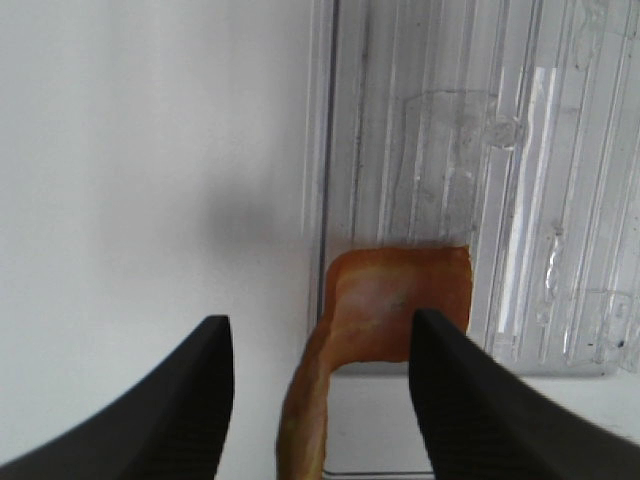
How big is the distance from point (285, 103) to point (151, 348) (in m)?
0.099

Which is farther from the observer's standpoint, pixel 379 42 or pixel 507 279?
pixel 507 279

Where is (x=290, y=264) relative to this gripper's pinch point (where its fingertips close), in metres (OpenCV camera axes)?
(-0.010, -0.015, 0.055)

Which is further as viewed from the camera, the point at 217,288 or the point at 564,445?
the point at 217,288

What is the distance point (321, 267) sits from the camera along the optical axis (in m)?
0.177

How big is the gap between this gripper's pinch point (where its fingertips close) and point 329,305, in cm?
4.9

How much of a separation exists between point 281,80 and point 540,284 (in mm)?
120

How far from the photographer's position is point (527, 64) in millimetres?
167

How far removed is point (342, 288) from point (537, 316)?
0.255 feet

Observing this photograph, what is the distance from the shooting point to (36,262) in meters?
0.168

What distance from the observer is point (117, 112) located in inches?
6.28

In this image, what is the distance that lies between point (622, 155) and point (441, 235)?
69mm

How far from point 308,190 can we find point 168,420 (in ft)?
0.345

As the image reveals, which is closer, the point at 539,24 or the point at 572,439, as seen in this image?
the point at 572,439

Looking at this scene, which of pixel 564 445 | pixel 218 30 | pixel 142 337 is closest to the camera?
pixel 564 445

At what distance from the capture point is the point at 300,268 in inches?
6.94

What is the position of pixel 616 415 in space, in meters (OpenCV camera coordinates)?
(0.121, 0.080, 0.201)

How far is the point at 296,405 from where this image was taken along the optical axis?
0.098 m

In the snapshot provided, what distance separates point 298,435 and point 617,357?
157 mm

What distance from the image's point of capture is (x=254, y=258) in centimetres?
17.4

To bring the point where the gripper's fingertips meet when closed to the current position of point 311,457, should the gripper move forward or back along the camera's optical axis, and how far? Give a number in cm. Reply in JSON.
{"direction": "back", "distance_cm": 2.0}

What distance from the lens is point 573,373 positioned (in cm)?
19.5

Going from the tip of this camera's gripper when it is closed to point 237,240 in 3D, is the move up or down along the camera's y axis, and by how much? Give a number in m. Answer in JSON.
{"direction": "up", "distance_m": 0.024}

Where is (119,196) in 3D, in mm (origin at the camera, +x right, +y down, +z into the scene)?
(-66, -7, 166)

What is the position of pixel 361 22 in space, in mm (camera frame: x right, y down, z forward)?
(14, -63, 159)

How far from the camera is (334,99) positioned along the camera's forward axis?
0.164 meters

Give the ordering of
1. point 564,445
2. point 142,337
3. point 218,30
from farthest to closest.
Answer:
point 142,337, point 218,30, point 564,445
